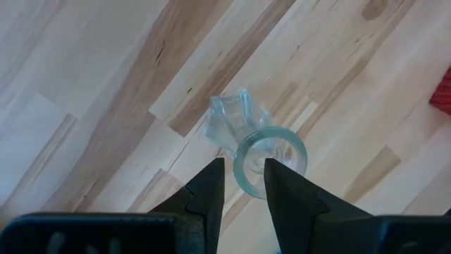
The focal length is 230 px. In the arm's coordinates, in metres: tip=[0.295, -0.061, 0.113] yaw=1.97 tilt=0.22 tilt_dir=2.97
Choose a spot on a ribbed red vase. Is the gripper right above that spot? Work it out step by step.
Ribbed red vase: at (440, 99)
Going straight down, the gripper lands at: (222, 127)
Gap right in the picture ≈ 0.235 m
Gap up in the picture ≈ 0.028 m
Picture right, in the arm's axes = (cos(yaw), sin(yaw)) = (cos(1.97), sin(1.97)) = (-0.389, 0.921)
Picture up, in the arm's axes = (-sin(yaw), cos(yaw)) = (-0.921, -0.389)
Move = gap right × picture right + gap up × picture up = 0.235 × (-0.389, 0.921) + 0.028 × (-0.921, -0.389) = (-0.117, 0.206) m
Target = tip + move = (0.295, -0.061) + (-0.117, 0.206) = (0.178, 0.145) m
Length of the move = √((-0.117)² + 0.206²) = 0.237 m
Lined up (within 0.02 m)? 0.237 ≥ 0.02, so no
